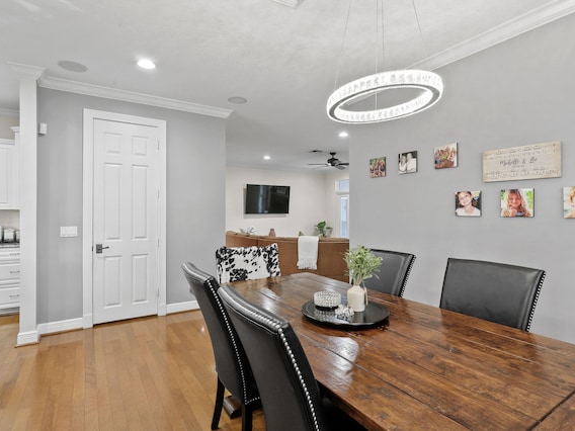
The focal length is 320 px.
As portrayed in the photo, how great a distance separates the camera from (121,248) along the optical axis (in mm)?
3628

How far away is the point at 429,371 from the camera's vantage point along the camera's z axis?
110 centimetres

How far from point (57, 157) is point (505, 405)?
13.3ft

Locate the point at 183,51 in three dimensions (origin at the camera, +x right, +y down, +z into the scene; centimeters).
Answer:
(-89, -141, 270)

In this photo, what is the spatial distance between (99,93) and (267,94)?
6.11 feet

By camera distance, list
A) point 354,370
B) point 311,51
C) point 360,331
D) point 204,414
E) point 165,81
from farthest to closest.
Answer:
point 165,81
point 311,51
point 204,414
point 360,331
point 354,370

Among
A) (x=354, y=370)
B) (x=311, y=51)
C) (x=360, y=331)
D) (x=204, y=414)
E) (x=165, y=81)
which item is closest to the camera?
(x=354, y=370)

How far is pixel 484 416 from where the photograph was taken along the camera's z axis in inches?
33.7

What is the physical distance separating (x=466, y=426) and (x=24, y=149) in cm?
389

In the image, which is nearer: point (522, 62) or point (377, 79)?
point (377, 79)

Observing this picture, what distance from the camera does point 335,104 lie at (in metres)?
1.79

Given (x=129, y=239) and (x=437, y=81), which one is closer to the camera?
(x=437, y=81)

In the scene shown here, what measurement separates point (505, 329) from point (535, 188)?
4.21ft

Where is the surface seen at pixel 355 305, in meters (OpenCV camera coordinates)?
(0.37, 0.48, 1.70)

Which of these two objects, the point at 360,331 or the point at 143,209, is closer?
the point at 360,331

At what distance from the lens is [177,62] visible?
2.89m

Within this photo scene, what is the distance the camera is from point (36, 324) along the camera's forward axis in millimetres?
3122

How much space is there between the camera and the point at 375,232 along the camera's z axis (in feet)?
11.7

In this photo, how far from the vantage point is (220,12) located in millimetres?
2199

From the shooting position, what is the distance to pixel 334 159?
6792 mm

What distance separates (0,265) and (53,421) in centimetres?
269

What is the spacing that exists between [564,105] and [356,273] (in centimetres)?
185

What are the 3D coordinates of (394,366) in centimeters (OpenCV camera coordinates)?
(39, 55, 114)
